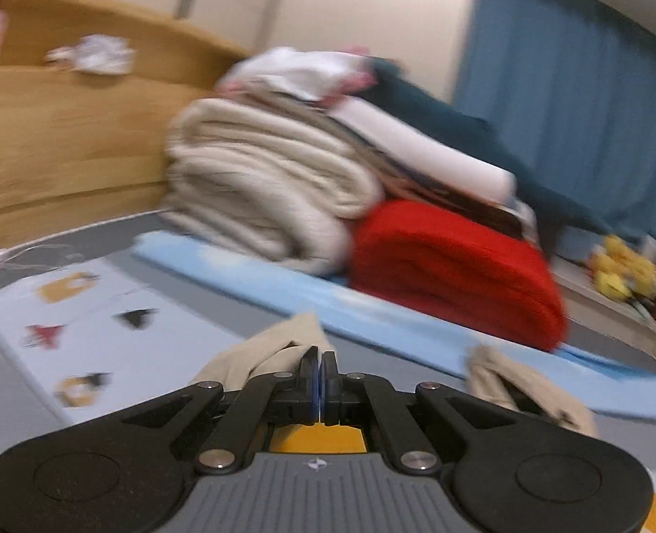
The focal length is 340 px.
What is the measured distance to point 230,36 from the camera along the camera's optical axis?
42.86 inches

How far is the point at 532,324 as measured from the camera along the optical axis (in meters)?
0.69

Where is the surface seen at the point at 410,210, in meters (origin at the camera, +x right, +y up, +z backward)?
(0.195, 0.131, -0.783)

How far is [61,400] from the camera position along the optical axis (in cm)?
31.5

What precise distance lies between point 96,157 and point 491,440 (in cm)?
94.5

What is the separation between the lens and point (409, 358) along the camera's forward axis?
64.3cm

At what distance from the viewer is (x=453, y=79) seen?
1087 millimetres

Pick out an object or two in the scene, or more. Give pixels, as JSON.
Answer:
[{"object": "beige sleeve cuff", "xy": [269, 360]}]

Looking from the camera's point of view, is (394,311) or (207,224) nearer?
(394,311)

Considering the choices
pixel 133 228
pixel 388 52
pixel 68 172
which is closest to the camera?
pixel 68 172

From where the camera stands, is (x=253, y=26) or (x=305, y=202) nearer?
(x=305, y=202)

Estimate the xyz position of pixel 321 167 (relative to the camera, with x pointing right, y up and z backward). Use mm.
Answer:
(-16, 243, -816)

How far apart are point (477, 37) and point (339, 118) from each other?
4.690 ft

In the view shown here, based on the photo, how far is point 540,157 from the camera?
1.59m

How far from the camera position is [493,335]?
74.4 centimetres

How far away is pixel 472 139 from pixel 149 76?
92.0cm

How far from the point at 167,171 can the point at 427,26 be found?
1.09m

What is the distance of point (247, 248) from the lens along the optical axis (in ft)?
2.75
